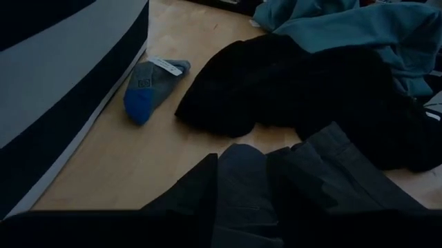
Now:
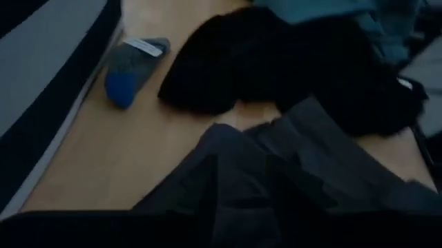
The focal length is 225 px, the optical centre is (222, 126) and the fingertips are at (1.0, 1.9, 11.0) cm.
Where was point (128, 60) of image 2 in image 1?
[149, 77]
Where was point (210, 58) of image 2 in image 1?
[230, 81]
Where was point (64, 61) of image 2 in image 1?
[86, 73]
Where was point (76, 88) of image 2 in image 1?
[95, 101]
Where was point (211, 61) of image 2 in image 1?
[231, 83]
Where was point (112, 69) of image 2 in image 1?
[133, 85]
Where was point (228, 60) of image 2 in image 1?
[248, 83]
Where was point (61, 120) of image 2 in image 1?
[76, 130]
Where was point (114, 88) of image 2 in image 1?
[132, 103]
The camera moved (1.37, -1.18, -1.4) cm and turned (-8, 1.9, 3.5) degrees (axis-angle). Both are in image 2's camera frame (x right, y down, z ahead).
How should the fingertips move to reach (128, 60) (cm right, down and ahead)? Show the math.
Match in image 1: (149, 77)
Lens distortion: small
Corrected for the turn = (149, 77) rotated by (8, -1.9, -3.5) degrees = (133, 47)
Shift in y = 47 - 60 = -13 px
Pixels from centre = 47 - 126 = -79 px
Depth = (focal length * move down - pixels from centre * move ahead) / shift = (225 * (-1.18) - (-79) * (-1.4)) / (-13) = (-265.5 - 110.6) / (-13) = -376.1 / (-13) = 28.9 cm
Right of the camera: about -12.2 cm
Down from the camera: about -8.7 cm
Offset = (right, down, depth) - fingertips = (-12.2, -8.7, 28.9) - (1.0, 1.9, 11.0) = (-13.2, -10.6, 17.9) cm
Between the fingers? no
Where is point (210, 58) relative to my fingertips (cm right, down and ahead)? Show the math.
Match in image 1: (230, 81)
Lens distortion: small
Corrected for the turn = (230, 81) rotated by (8, -1.9, -3.5) degrees = (219, 47)
Shift in y = 47 - 58 = -11 px
Pixels from centre = 47 - 126 = -79 px
Depth = (focal length * move down - pixels from centre * move ahead) / shift = (225 * (-1.18) - (-79) * (-1.4)) / (-11) = (-265.5 - 110.6) / (-11) = -376.1 / (-11) = 34.2 cm
Right of the camera = (x - centre x) * depth / focal length = (210 - 222) * 34.2 / 225 = -1.8 cm
Down from the camera = (y - centre y) * depth / focal length = (58 - 126) * 34.2 / 225 = -10.3 cm
Offset = (right, down, depth) - fingertips = (-1.8, -10.3, 34.2) - (1.0, 1.9, 11.0) = (-2.8, -12.2, 23.2) cm
Between the fingers? no
